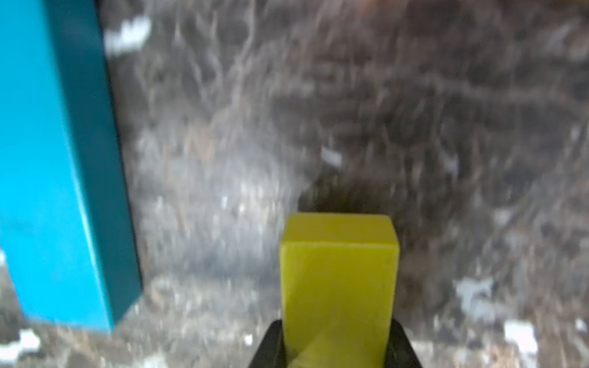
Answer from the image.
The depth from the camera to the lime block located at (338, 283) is 7 centimetres.
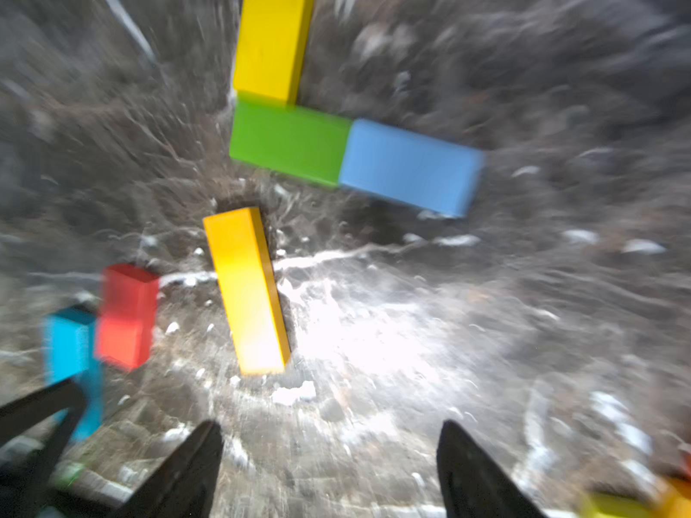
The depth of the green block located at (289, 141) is 15 centimetres.
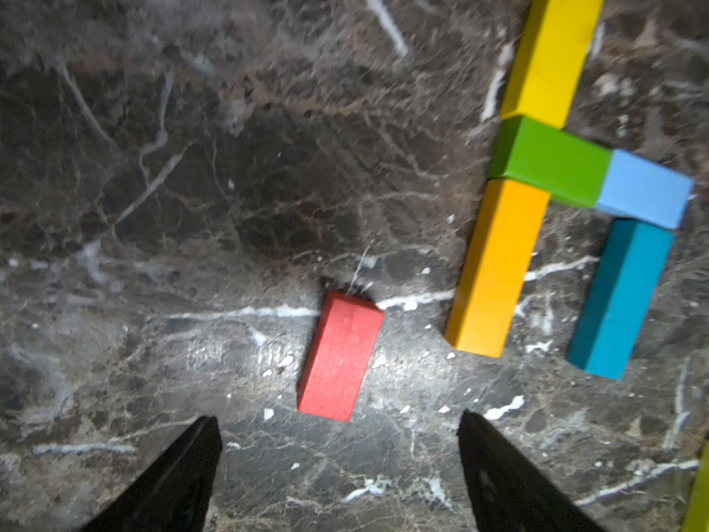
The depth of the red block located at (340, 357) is 16 centimetres.
